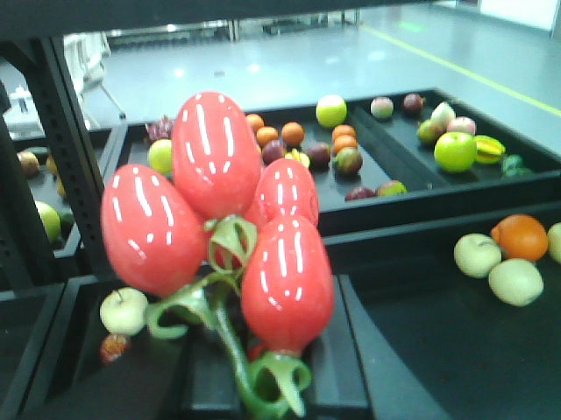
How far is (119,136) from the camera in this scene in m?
1.42

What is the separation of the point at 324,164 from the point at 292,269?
47.55 inches

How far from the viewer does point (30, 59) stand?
24.27 inches

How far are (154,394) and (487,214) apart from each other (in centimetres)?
98.7

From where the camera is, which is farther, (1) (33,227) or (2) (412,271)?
(2) (412,271)

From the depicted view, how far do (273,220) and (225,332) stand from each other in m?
0.03

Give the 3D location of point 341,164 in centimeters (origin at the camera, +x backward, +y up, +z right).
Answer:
(-122.4, 7.7, 20.2)

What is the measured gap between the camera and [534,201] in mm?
1063

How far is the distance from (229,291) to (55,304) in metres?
0.78

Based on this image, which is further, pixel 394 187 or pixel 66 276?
pixel 394 187

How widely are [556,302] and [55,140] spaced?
3.008 ft

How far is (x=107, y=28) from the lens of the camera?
330mm

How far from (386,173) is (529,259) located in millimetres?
471

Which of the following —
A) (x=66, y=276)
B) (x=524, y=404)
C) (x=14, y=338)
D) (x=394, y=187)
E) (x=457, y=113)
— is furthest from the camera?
(x=457, y=113)

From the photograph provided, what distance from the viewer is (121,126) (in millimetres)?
1484

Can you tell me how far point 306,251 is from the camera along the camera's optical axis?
101mm

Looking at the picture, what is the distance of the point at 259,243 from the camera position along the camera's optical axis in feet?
0.34

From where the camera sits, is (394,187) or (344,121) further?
(344,121)

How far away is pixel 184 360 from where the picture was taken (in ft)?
0.29

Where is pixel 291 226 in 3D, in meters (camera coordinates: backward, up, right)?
(-0.108, -0.009, 0.005)

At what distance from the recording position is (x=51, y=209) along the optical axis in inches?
40.75

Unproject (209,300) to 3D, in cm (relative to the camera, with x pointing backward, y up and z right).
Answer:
(-9.8, -2.5, -1.4)

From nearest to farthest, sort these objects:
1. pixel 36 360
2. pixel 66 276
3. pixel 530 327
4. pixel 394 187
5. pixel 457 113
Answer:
pixel 36 360 → pixel 530 327 → pixel 66 276 → pixel 394 187 → pixel 457 113
